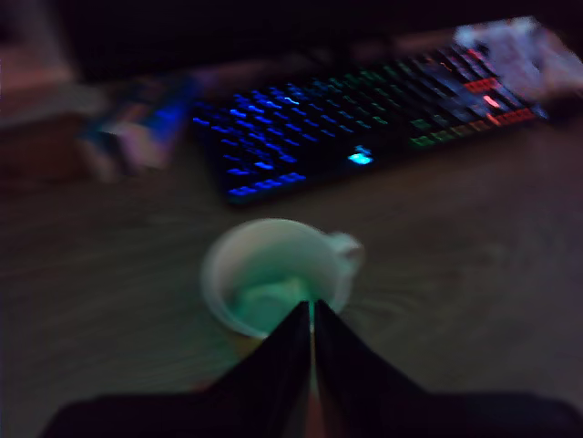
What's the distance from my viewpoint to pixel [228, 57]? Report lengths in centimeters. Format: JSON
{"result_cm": 36}

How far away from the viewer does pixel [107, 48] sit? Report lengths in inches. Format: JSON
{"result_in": 12}

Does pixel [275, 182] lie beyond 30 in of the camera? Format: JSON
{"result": false}

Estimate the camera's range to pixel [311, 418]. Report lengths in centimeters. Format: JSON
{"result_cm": 26}

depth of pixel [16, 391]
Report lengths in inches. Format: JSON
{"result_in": 11}

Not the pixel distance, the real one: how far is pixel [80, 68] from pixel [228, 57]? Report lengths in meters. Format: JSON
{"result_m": 0.12}

